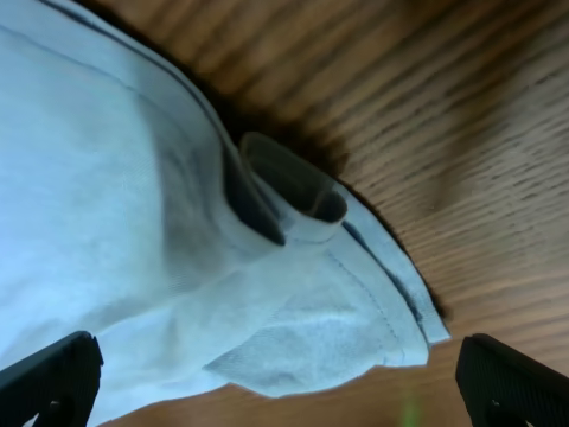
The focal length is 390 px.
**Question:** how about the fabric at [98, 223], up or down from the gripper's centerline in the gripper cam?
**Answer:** up

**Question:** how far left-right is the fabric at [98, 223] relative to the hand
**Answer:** 6.2 cm left

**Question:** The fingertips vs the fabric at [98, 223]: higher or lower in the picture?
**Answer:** lower

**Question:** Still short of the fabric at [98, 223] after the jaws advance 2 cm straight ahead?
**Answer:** yes

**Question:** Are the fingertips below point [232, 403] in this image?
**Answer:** no

